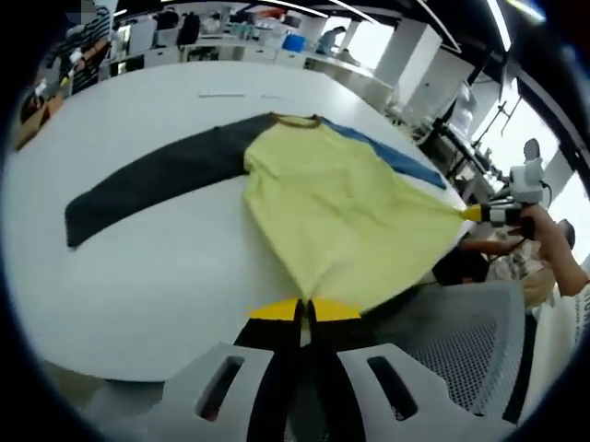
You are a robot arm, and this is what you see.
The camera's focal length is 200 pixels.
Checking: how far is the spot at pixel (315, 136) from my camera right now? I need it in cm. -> 40.0
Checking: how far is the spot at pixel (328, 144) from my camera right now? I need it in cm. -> 39.5
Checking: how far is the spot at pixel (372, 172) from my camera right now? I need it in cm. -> 37.0
